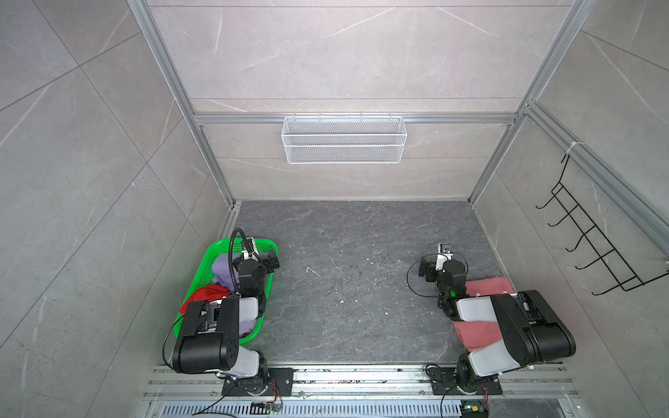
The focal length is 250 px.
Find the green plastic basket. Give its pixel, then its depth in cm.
(204, 273), 90.1 cm
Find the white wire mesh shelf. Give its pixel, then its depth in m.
(361, 142), 0.899 m
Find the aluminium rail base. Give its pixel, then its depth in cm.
(171, 393), 74.2 cm
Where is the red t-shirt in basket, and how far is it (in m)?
(206, 293), 0.821 m
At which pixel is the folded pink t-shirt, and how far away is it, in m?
(473, 334), 0.803 m
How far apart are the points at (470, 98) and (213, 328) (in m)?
1.041
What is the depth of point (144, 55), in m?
0.734
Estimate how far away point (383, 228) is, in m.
1.126
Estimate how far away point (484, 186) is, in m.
1.173
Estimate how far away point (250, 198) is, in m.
1.260
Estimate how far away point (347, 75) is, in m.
0.834
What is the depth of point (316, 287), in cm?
94.6
